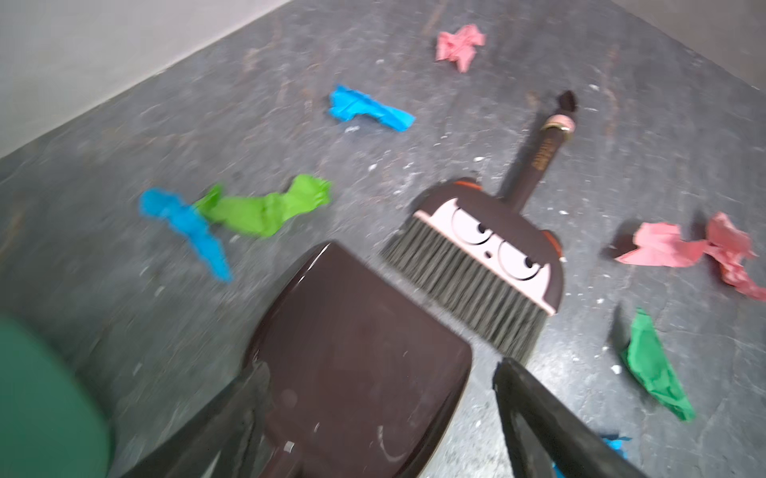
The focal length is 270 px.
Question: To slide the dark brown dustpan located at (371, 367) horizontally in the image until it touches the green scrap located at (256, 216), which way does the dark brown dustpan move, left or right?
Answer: Left

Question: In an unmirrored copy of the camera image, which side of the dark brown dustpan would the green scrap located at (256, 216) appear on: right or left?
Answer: Left

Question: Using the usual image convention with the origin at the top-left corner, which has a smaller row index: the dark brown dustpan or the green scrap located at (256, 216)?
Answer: The green scrap

